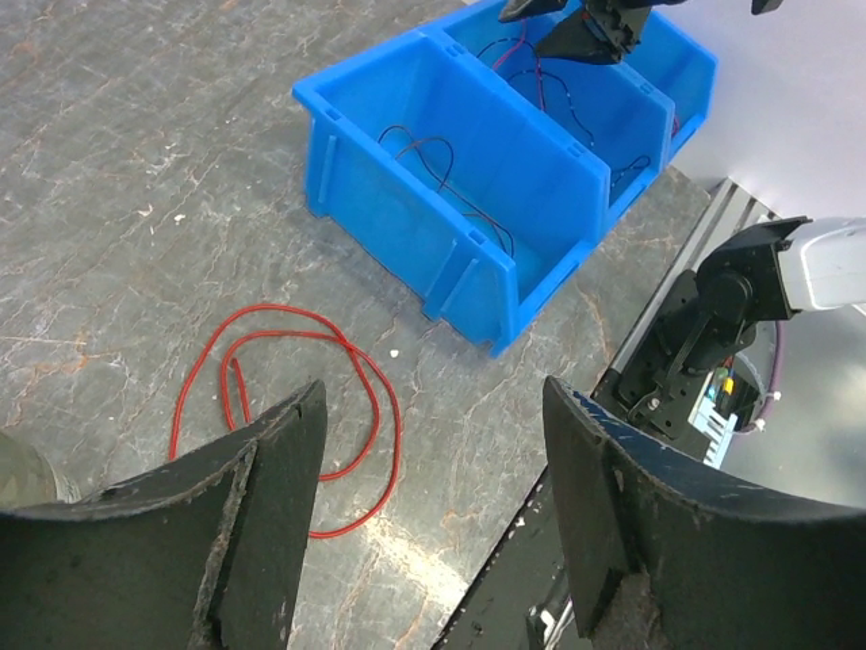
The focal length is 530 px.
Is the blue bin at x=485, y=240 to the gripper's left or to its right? Right
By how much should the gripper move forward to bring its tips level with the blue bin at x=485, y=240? About 7.7 inches
